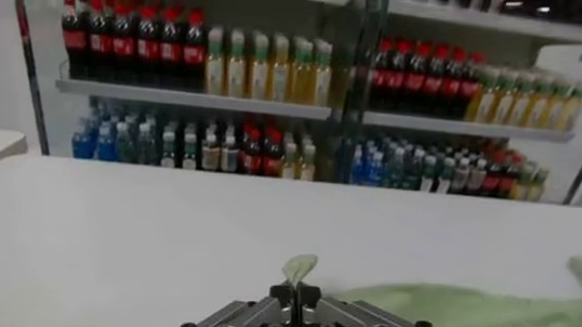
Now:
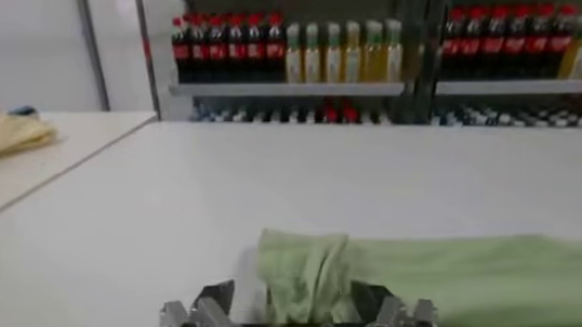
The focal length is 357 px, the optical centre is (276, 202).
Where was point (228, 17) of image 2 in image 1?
[139, 7]
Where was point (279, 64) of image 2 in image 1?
[198, 71]
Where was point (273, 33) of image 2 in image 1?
[192, 34]
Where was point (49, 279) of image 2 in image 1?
out of view
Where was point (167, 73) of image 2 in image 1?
[54, 64]
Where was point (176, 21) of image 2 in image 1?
[70, 1]
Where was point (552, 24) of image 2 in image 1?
[464, 69]
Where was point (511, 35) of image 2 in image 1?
[430, 74]
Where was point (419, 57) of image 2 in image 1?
[347, 84]
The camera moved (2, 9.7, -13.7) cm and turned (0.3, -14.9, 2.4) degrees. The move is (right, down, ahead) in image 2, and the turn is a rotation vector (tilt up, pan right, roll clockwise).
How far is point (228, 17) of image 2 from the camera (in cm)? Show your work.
In image 1: (139, 7)
Lens distortion: small
Corrected for the turn = (139, 7) rotated by (-0.3, 14.9, -2.4) degrees = (231, 25)
Disparity in y = 25 - 17 = 8 px, too small to triangulate
Depth by eye ~ 127.3 cm
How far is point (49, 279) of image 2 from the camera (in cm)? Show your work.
In image 1: out of view, so can't triangulate
Depth by eye ~ 26.8 cm
